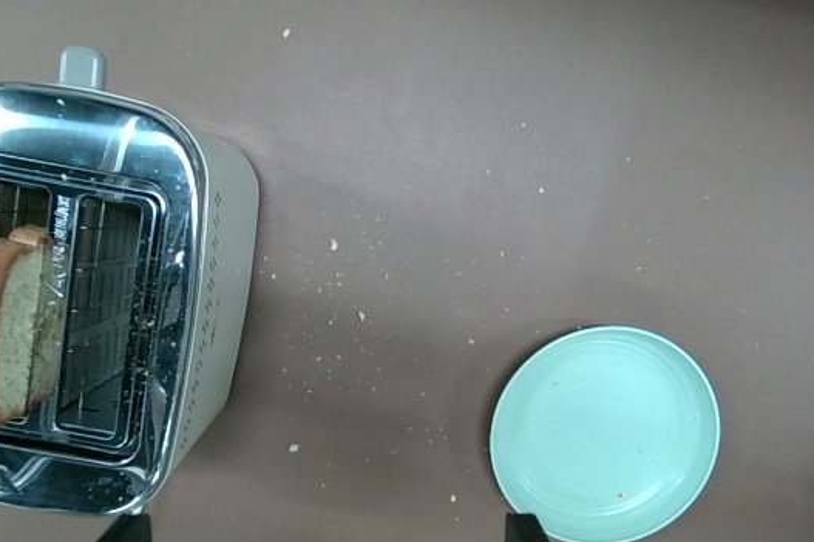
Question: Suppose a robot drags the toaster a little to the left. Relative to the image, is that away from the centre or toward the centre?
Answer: away from the centre

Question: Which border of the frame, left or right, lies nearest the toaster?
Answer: left

